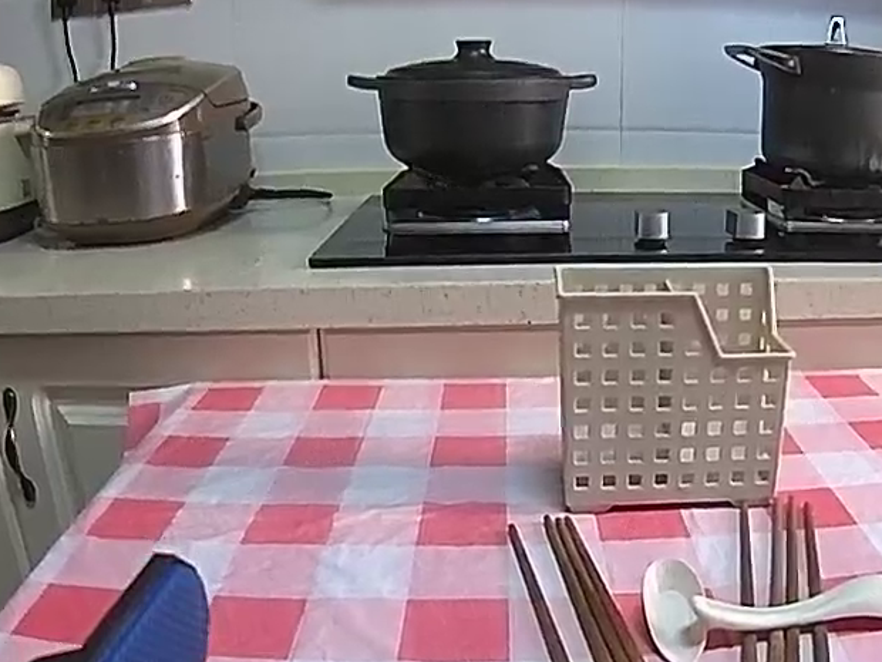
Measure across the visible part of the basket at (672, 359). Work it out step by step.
True size ≈ 14.2 cm
Edges: (561, 389), (787, 383)
Size in pixels = √((787 − 561)² + (389 − 383)²) = 226 px
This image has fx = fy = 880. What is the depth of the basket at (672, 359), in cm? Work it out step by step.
Depth = focal length × true size ÷ size in pixels = 880 × 14.2 ÷ 226 = 55.3 cm
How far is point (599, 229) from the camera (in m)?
1.001
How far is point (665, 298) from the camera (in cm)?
51.9
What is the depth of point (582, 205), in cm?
114.6
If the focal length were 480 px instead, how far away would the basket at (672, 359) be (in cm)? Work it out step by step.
Depth = focal length × true size ÷ size in pixels = 480 × 14.2 ÷ 226 = 30.2 cm
